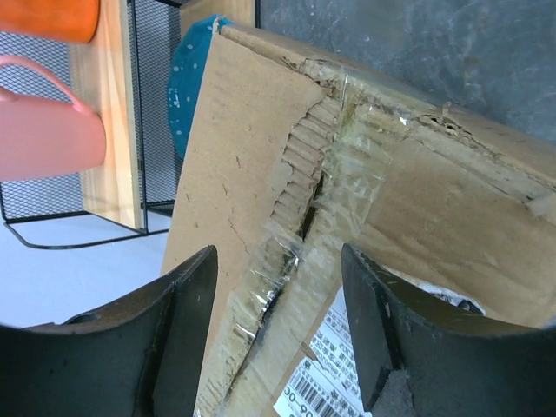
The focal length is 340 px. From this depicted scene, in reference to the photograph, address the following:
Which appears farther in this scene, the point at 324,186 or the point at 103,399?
the point at 324,186

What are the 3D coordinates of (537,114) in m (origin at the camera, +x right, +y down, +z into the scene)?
(0.185, -0.070, 0.244)

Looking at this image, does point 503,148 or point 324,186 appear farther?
point 324,186

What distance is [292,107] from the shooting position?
0.16 m

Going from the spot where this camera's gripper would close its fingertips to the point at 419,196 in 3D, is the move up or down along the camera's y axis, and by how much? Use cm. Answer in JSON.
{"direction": "up", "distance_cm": 2.3}

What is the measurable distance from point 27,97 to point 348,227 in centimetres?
33.1

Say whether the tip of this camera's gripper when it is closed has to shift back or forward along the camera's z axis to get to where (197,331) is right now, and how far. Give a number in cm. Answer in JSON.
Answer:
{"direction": "back", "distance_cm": 3.4}

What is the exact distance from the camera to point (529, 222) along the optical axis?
10.3 centimetres

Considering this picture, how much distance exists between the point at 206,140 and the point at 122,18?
19.6cm

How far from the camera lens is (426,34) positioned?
28.7 cm

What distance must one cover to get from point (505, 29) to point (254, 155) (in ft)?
0.73

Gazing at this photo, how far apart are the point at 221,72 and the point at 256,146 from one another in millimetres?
47

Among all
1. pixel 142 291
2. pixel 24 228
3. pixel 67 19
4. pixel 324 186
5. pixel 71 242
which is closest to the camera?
pixel 142 291

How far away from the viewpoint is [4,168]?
0.982 ft

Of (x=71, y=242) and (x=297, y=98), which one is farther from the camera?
(x=71, y=242)

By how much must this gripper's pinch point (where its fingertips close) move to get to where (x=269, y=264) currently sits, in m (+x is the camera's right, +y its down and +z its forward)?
(-0.005, 0.010, 0.031)

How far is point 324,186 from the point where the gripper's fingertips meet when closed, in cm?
3.6

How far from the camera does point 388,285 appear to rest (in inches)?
3.76

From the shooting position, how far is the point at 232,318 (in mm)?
206

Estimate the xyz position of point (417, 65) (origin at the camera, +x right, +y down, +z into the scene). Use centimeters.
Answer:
(11.8, -12.7, 29.6)

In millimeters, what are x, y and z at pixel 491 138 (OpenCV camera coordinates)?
(67, -23, 109)

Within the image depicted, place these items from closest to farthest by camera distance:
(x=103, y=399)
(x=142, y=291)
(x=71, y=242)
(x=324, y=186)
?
(x=103, y=399) → (x=142, y=291) → (x=324, y=186) → (x=71, y=242)

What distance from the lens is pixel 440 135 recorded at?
11.7cm

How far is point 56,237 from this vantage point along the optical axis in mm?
498

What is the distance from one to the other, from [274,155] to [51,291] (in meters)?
0.50

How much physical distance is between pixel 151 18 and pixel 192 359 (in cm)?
54.4

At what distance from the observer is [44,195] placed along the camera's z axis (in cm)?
40.9
